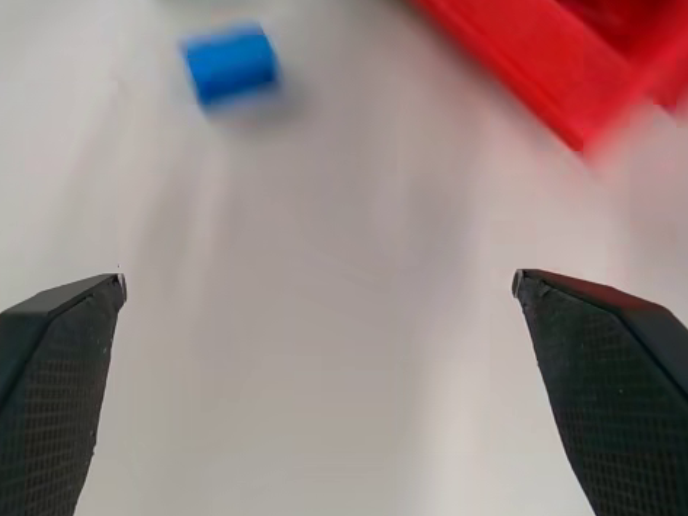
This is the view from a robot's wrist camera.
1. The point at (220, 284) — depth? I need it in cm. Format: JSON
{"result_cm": 19.1}
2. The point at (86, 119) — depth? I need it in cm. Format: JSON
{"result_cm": 22.1}
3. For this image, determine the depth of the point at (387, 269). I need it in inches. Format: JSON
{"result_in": 7.7}
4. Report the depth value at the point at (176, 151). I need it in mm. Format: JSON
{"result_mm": 216}
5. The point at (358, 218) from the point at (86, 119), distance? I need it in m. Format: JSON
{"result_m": 0.117}
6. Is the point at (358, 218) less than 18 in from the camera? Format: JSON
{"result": true}
